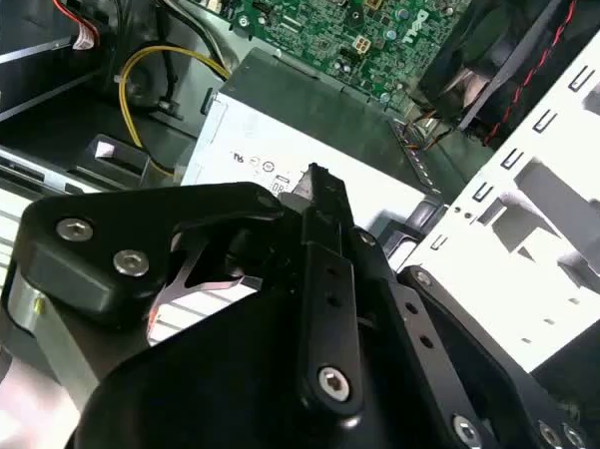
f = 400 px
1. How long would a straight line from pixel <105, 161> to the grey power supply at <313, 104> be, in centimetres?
~13.7 cm
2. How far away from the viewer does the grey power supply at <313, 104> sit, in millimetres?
The camera is 268 mm from the grey power supply at <313, 104>.
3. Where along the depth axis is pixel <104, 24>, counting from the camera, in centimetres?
The depth is 31.2 cm.
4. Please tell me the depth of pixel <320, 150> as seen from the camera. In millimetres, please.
That's 215 mm.
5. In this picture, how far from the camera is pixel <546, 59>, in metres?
I'd estimate 0.181 m.
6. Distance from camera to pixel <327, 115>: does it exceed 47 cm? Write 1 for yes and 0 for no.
0
